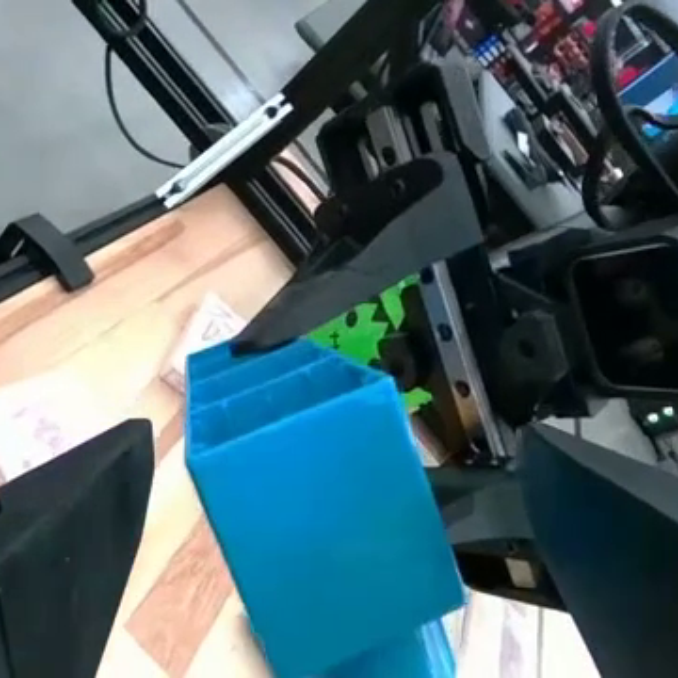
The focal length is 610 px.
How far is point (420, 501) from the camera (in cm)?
9.0
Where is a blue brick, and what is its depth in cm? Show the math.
Location: (304, 452)
Edge pixels: (213, 530), (416, 456)
Span in pixels = sqrt((416 - 213)^2 + (530 - 456)^2) = 216 px
Real span ≈ 3.1 cm
Depth = focal length * real span / span in pixels = 610 * 3.1 / 216 = 8.8 cm
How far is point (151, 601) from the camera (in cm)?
35.2
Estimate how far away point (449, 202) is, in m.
0.173
